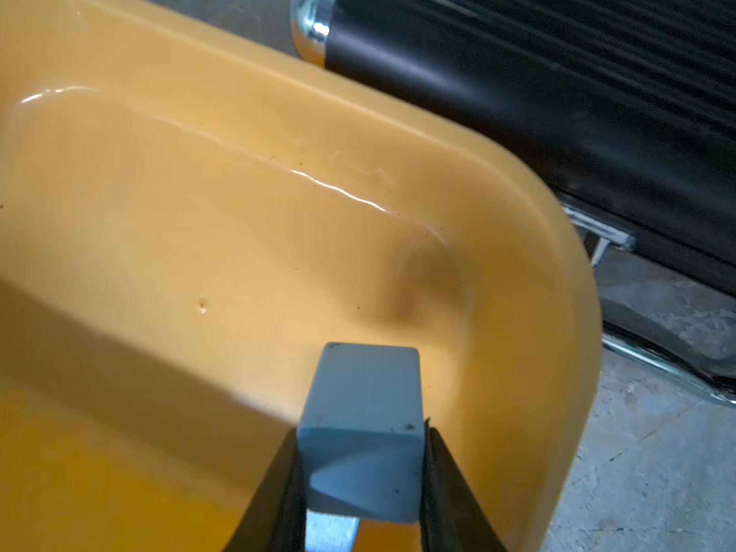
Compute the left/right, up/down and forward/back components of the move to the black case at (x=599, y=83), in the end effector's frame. 0.05 m right, 0.08 m up, 0.02 m forward
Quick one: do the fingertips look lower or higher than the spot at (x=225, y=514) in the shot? Higher
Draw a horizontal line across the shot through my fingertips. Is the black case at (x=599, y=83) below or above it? Above
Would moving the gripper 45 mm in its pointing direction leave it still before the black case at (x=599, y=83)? No
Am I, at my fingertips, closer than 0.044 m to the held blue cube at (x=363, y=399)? Yes
